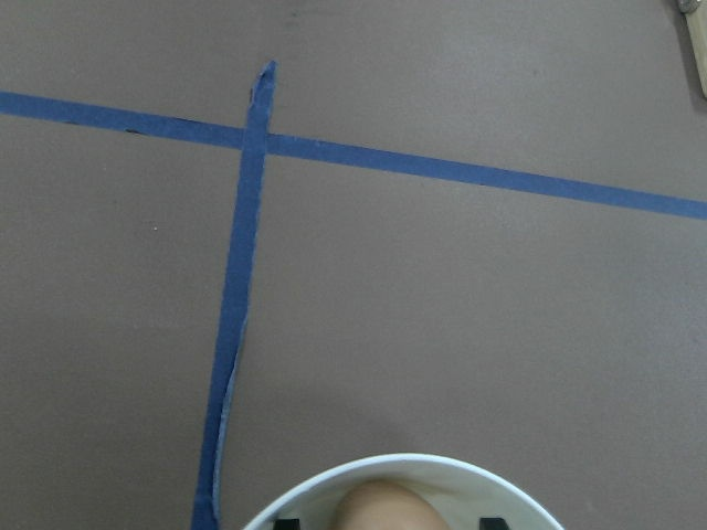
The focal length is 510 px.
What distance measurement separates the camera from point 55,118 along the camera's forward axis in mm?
197

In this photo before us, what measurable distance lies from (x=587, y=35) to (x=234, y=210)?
0.21m

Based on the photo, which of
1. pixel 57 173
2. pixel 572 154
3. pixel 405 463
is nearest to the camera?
pixel 405 463

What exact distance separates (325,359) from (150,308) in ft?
0.21

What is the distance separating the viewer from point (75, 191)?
19.0 centimetres

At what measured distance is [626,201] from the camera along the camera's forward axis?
245mm

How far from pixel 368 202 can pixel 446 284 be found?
0.05 m

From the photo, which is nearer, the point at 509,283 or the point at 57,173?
the point at 57,173

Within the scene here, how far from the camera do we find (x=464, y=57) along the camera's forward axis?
0.25m

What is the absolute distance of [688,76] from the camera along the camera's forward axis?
0.28m

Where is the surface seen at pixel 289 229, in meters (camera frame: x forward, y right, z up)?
(0.204, -0.025, 0.015)

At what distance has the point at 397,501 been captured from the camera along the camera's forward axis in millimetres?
152

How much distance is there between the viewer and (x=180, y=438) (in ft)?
0.56

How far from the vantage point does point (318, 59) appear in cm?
23.3

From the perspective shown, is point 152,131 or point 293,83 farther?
point 293,83

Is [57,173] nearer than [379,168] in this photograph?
Yes

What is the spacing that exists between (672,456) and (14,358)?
249mm

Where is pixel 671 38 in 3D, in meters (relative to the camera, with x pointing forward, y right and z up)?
(0.290, 0.180, 0.131)

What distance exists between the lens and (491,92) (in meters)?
0.25

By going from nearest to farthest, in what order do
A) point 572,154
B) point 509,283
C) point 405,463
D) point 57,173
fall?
point 405,463 < point 57,173 < point 509,283 < point 572,154

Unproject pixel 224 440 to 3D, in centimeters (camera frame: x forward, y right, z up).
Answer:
(17.5, -4.4, -5.8)

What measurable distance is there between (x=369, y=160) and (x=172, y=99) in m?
0.09

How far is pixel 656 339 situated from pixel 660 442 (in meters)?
0.04
